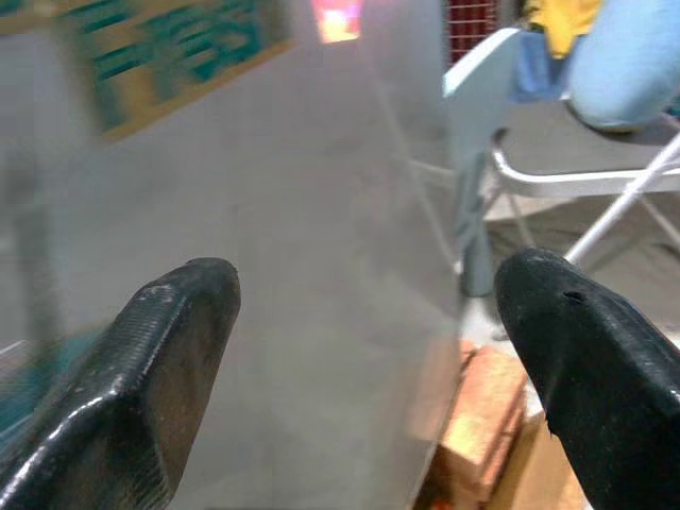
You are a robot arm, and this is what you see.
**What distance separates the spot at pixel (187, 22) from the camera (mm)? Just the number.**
172

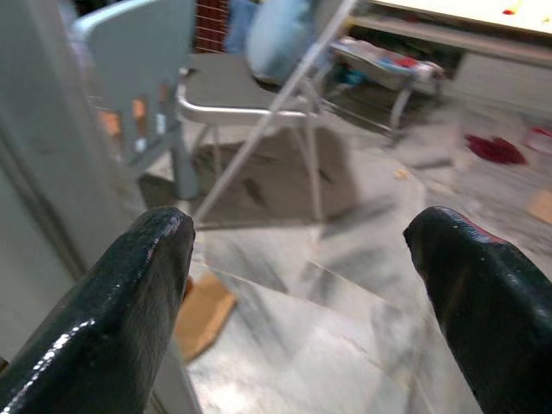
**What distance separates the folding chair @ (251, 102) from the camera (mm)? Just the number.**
903

